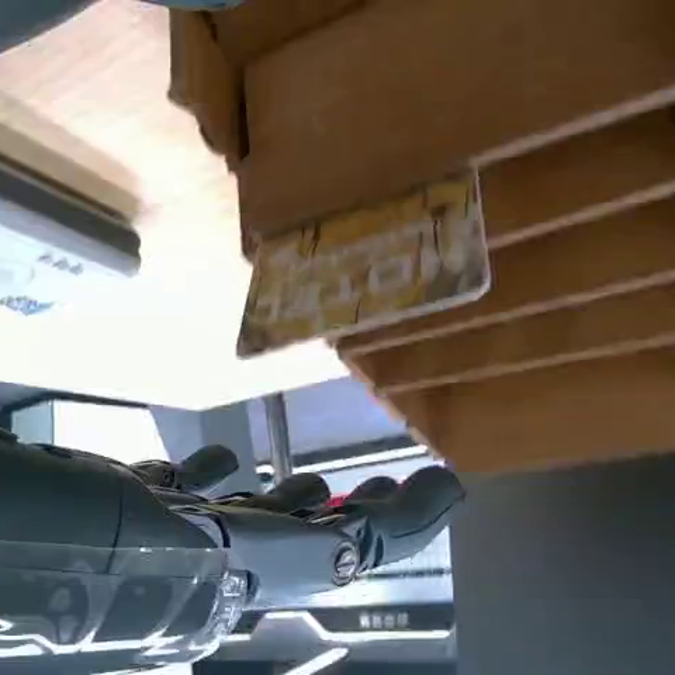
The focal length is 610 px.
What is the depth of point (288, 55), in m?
0.16
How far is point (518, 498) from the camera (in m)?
0.30
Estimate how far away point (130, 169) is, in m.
0.26
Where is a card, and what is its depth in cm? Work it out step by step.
Location: (363, 265)
Opposite edges: (246, 304), (484, 232)
Size in pixels = sqrt((484 - 246)^2 + (304 - 232)^2) = 249 px
Actual size ≈ 5.4 cm
Distance from the camera = focal length * actual size / size in pixels = 610 * 5.4 / 249 = 13.2 cm
